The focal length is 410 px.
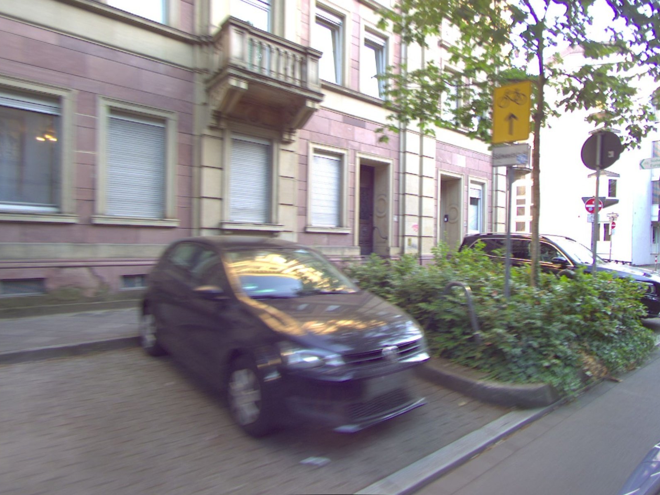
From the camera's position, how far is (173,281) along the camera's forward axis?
4437mm

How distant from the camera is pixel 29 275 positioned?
654cm

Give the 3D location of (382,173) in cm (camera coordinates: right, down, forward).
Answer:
(156, -212, 1216)

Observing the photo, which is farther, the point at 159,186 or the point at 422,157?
the point at 422,157

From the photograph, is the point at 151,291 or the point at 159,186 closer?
the point at 151,291

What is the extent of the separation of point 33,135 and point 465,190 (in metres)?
12.1

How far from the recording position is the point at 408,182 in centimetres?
1215

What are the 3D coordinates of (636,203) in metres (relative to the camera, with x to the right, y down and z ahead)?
(20.35, -2.84, 26.73)

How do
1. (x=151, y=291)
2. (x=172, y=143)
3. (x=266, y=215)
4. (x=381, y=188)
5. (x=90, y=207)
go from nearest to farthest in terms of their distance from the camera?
1. (x=151, y=291)
2. (x=90, y=207)
3. (x=172, y=143)
4. (x=266, y=215)
5. (x=381, y=188)

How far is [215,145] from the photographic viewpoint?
27.5 feet

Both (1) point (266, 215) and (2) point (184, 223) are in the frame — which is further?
(1) point (266, 215)

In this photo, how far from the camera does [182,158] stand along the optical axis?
8.13 m

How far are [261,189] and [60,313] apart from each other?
14.4ft

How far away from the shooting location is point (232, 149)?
344 inches

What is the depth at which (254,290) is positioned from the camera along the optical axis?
3575mm

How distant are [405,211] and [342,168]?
8.37 feet

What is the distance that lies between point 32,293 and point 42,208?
1.35 m

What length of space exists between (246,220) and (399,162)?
208 inches

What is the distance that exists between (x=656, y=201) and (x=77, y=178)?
119 ft

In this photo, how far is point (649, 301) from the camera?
23.0 feet

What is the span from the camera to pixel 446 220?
48.2 ft

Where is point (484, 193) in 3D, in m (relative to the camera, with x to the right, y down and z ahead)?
(5.81, -1.96, 15.21)

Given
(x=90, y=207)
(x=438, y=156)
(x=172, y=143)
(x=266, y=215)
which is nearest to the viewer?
(x=90, y=207)
